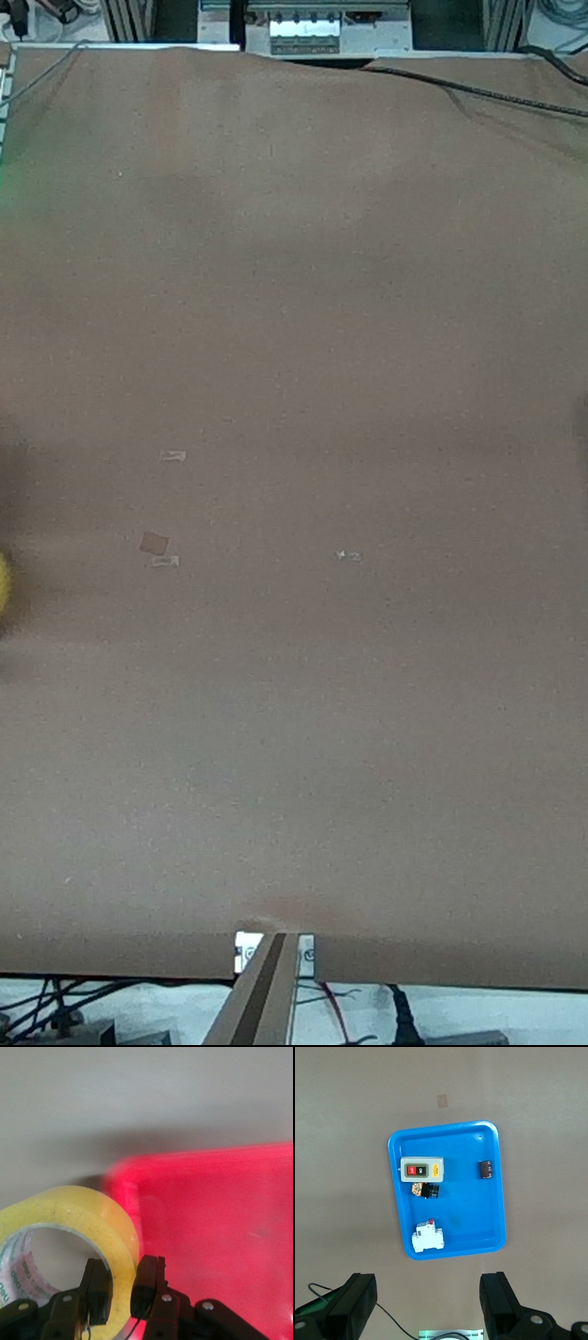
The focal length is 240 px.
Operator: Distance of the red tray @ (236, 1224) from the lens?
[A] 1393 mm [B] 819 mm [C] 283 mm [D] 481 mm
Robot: C
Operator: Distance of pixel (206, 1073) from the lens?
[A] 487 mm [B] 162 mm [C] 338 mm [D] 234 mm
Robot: D
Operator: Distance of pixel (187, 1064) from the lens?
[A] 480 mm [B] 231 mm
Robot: B
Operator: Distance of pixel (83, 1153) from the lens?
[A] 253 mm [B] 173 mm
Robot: A
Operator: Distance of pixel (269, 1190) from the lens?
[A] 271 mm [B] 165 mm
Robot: A
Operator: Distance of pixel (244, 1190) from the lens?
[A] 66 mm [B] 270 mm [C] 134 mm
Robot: B
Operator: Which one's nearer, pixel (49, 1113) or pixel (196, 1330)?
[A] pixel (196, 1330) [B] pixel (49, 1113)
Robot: A
